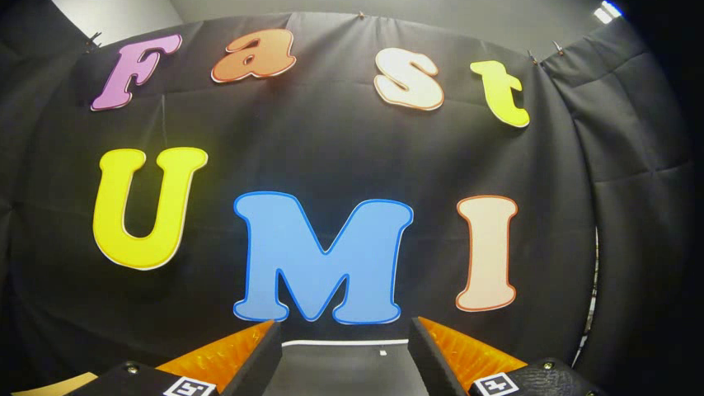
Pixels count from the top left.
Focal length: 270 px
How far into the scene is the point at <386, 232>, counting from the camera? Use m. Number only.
0.511

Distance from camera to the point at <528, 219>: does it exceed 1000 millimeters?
No.

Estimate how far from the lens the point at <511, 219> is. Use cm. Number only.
55.6

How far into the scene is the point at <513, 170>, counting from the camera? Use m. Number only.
0.587

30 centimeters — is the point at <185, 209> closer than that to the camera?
No.

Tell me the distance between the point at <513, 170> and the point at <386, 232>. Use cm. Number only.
39.5

